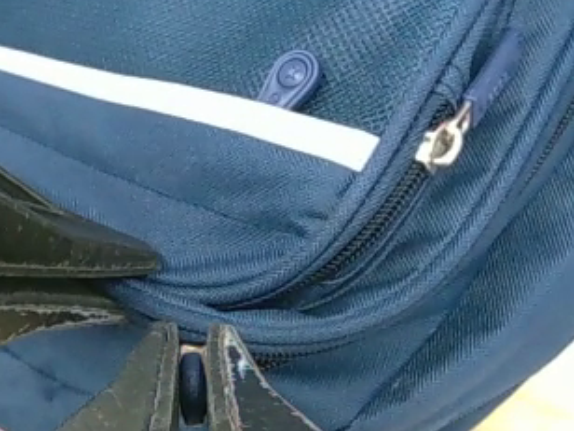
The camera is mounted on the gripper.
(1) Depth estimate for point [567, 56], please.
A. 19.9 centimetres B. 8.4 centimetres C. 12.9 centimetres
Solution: A
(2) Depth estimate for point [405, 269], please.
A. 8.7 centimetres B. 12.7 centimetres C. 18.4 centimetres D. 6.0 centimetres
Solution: C
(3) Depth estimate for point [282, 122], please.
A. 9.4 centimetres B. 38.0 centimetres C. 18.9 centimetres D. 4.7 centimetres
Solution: C
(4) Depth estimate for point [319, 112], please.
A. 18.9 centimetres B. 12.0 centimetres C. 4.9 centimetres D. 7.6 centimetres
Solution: A
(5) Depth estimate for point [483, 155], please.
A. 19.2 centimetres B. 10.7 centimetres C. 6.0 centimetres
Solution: A
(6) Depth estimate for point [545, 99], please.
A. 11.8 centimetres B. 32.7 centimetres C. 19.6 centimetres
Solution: C
